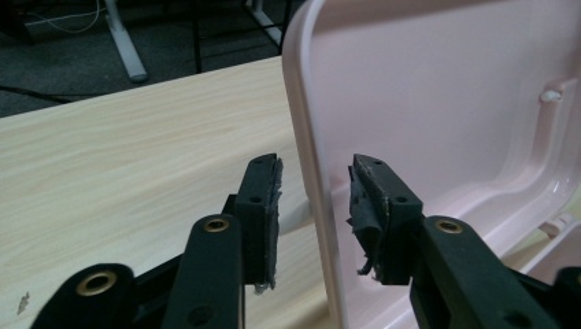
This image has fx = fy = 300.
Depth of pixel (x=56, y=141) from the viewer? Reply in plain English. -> Roughly 324 mm.
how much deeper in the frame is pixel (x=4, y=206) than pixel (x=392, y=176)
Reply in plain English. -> by 186 mm
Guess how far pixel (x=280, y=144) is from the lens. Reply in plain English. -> The depth is 373 mm.
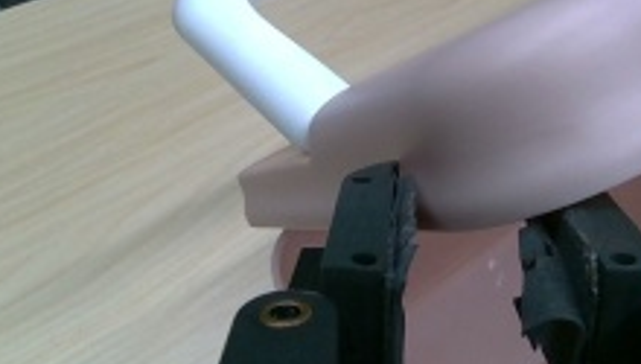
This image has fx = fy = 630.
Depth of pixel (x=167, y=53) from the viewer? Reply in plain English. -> Roughly 478 mm.
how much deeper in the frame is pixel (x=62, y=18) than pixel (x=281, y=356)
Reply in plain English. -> by 439 mm
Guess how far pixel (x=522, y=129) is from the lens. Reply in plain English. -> The depth is 84 mm.
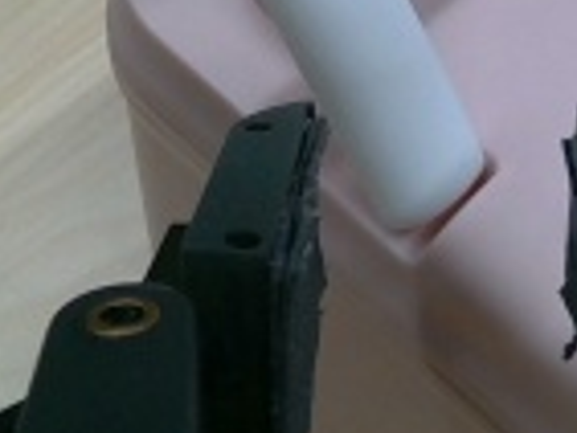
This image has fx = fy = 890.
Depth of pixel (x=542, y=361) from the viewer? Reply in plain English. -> Roughly 117 mm.
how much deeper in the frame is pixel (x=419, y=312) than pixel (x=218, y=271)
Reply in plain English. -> by 58 mm
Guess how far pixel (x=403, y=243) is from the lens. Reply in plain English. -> The depth is 139 mm.
